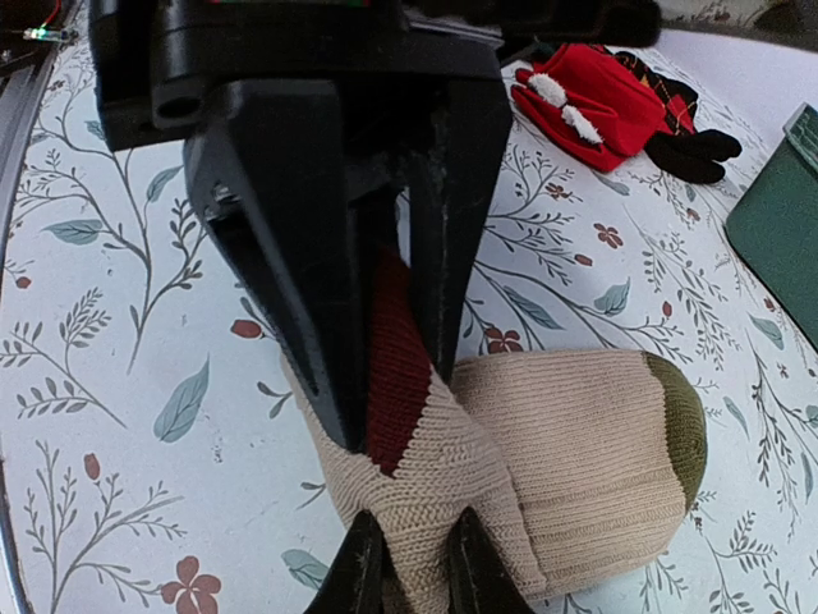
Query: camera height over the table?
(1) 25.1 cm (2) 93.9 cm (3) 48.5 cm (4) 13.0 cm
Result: (4)
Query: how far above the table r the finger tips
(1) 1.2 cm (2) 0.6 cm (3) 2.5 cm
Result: (3)
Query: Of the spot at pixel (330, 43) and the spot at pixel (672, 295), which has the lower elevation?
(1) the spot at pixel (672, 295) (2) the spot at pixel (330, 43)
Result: (1)
